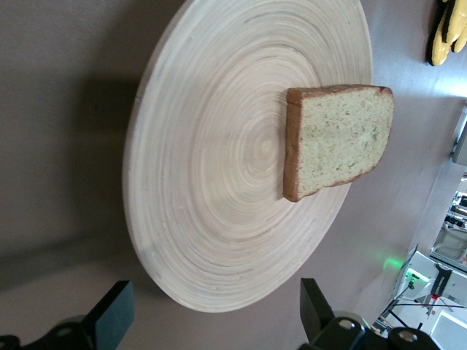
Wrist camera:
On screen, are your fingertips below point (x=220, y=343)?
no

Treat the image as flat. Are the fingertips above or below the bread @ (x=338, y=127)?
below

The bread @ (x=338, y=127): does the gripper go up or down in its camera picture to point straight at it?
up

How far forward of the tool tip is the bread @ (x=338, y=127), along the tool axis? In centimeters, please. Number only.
13.7

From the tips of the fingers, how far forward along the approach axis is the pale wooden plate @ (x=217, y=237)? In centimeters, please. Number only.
8.9

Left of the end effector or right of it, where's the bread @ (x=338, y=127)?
right

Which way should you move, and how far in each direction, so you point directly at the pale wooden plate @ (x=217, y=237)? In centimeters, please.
left by 0.6, up by 0.2

